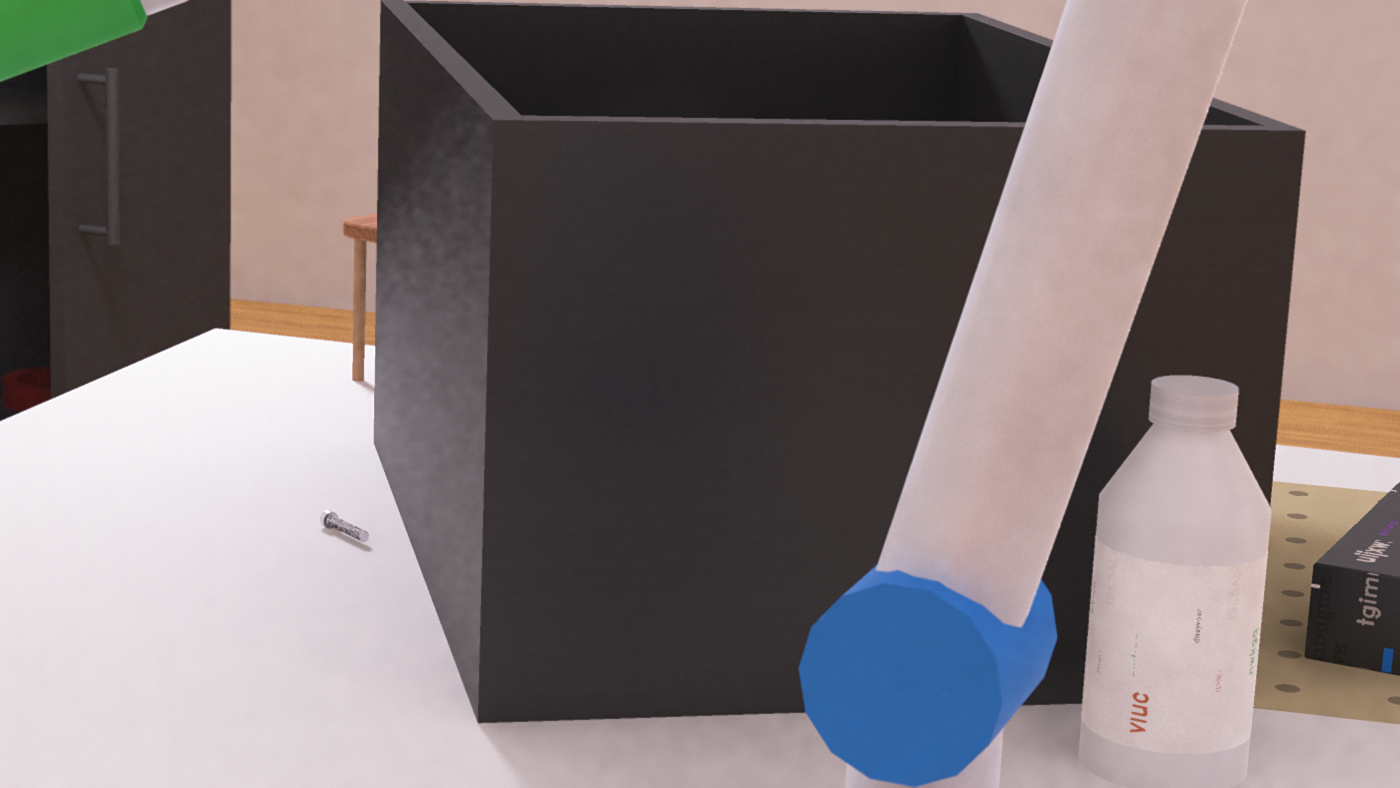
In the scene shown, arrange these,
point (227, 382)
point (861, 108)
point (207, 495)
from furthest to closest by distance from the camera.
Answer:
point (227, 382), point (861, 108), point (207, 495)

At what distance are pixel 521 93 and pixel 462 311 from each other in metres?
0.33

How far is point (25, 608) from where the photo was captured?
111.3 cm

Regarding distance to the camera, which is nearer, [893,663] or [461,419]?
[893,663]

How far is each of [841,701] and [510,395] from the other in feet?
0.85

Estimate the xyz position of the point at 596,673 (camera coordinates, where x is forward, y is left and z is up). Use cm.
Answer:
(101.2, 3.8, -10.2)

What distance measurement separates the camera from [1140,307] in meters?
1.02

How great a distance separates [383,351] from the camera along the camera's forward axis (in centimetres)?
133.4

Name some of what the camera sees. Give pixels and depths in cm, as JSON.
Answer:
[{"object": "bolt", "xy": [341, 525], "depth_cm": 122.8}]

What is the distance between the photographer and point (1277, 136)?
101.7 centimetres

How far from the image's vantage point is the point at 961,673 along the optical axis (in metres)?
0.74

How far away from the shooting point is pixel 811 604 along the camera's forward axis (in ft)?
3.36

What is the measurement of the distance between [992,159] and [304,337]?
361.3cm

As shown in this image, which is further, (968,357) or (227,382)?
(227,382)

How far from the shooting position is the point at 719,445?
3.284 feet

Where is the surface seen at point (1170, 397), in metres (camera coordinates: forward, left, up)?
(0.956, -0.162, -0.001)

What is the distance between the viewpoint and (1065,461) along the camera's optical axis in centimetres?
74.2

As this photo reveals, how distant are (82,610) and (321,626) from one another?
9.7cm
